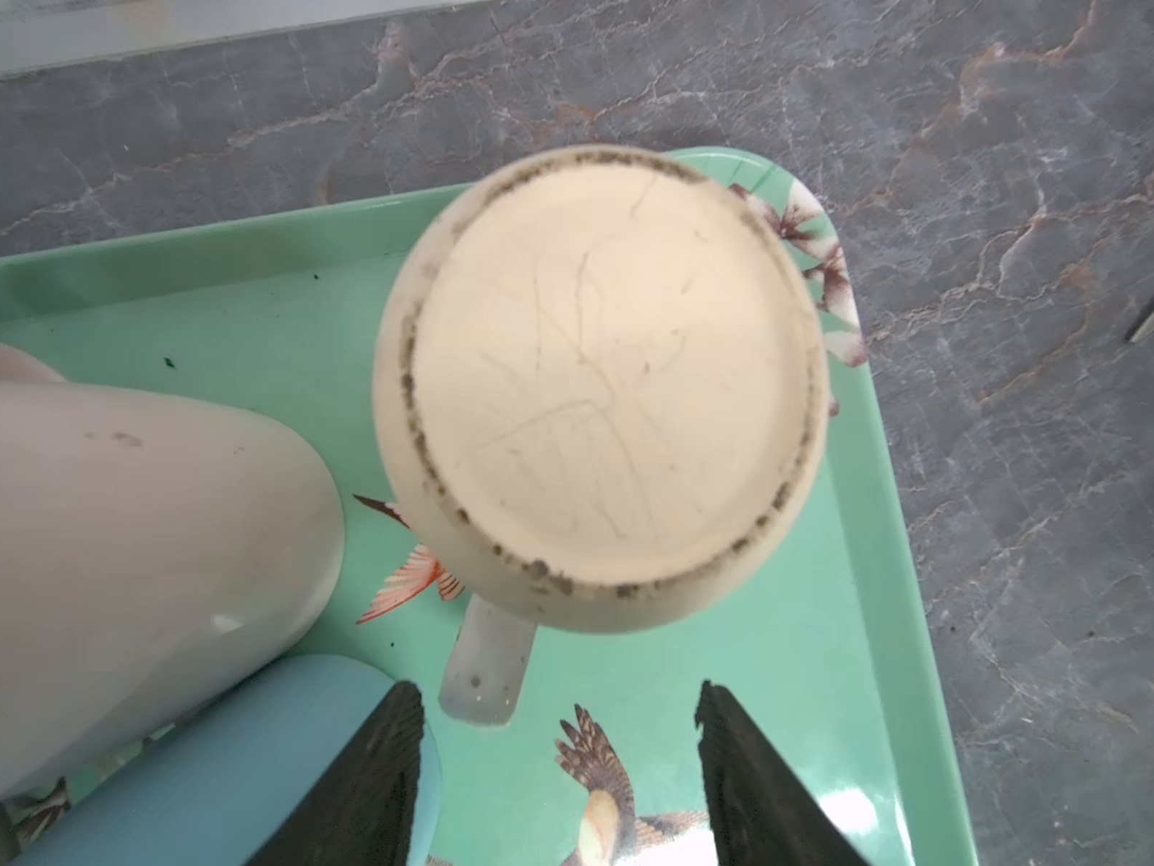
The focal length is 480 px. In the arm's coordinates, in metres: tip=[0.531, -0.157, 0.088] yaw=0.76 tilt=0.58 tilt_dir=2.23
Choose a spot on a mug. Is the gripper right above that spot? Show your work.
Mug: at (601, 387)
Spot straight below the gripper: (544, 614)
Gap right in the picture ≈ 0.005 m
Gap up in the picture ≈ 0.055 m
Picture right, in the arm's axes = (cos(yaw), sin(yaw)) = (cos(0.76), sin(0.76)) = (0.725, 0.689)
Picture up, in the arm's axes = (-sin(yaw), cos(yaw)) = (-0.689, 0.725)
Move = gap right · picture right + gap up · picture up = 0.005 · (0.725, 0.689) + 0.055 · (-0.689, 0.725) = (-0.034, 0.043) m
New position = tip + move = (0.531, -0.157) + (-0.034, 0.043) = (0.497, -0.114) m
Length of the move = √((-0.034)² + 0.043²) = 0.055 m
Lined up (within 0.02 m)? 0.055 ≥ 0.02, so no
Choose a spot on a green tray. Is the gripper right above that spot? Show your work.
Green tray: at (235, 315)
Spot straight below the gripper: (544, 614)
Gap right in the picture ≈ -0.106 m
Gap up in the picture ≈ 0.097 m
Picture right, in the arm's axes = (cos(yaw), sin(yaw)) = (cos(0.76), sin(0.76)) = (0.725, 0.689)
Picture up, in the arm's axes = (-sin(yaw), cos(yaw)) = (-0.689, 0.725)
Move = gap right · picture right + gap up · picture up = -0.106 · (0.725, 0.689) + 0.097 · (-0.689, 0.725) = (-0.144, -0.003) m
New position = tip + move = (0.531, -0.157) + (-0.144, -0.003) = (0.387, -0.160) m
Length of the move = √((-0.144)² + (-0.003)²) = 0.144 m
Lined up (within 0.02 m)? 0.144 ≥ 0.02, so no
